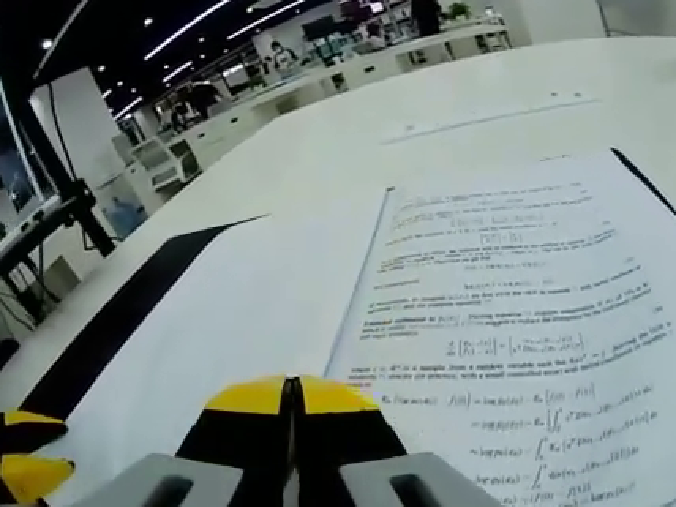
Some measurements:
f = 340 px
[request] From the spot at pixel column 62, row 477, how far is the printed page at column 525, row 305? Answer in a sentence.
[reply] The segment joining the spot at pixel column 62, row 477 and the printed page at column 525, row 305 has a length of 250 millimeters.
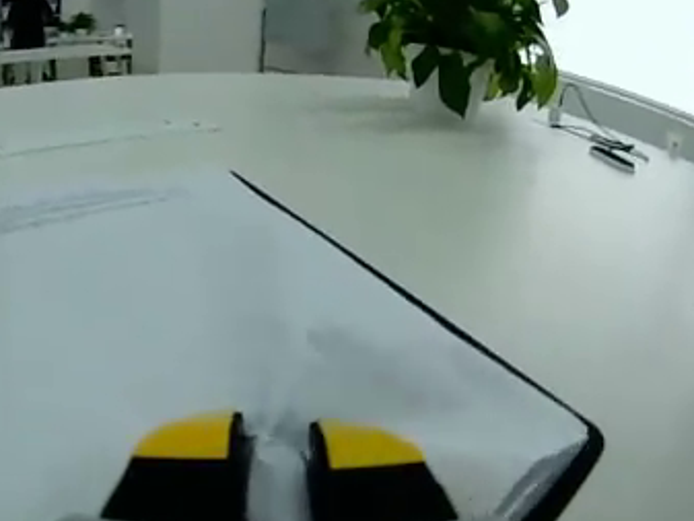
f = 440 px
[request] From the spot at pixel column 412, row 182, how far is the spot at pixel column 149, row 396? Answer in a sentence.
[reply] The segment joining the spot at pixel column 412, row 182 and the spot at pixel column 149, row 396 has a length of 311 millimeters.
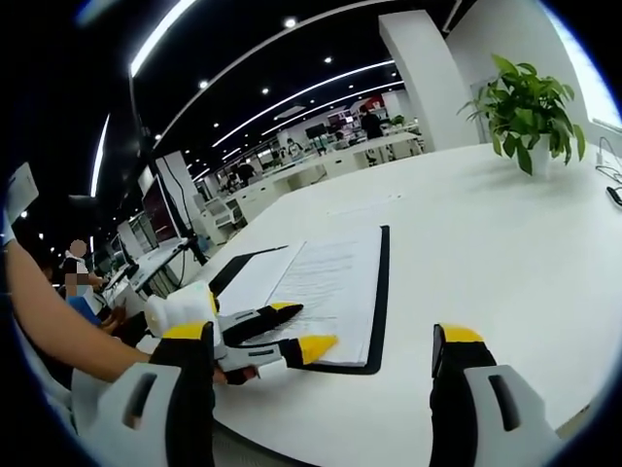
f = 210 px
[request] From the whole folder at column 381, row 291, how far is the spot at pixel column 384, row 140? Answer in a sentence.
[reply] The segment joining the whole folder at column 381, row 291 and the spot at pixel column 384, row 140 has a length of 2812 millimeters.
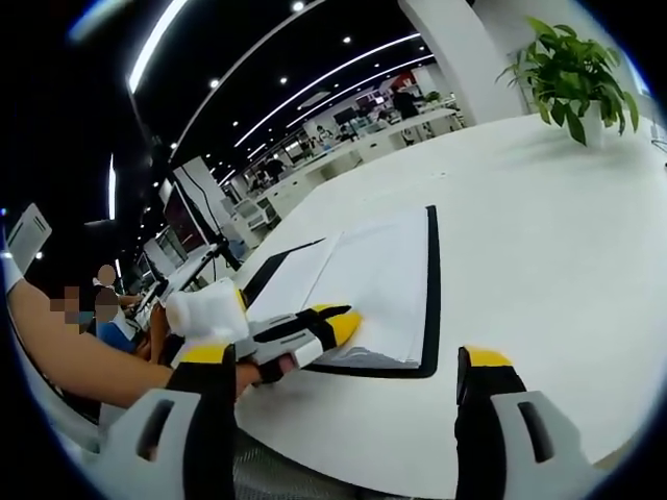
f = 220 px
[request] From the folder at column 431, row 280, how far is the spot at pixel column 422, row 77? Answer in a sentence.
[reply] The segment joining the folder at column 431, row 280 and the spot at pixel column 422, row 77 has a length of 7153 millimeters.
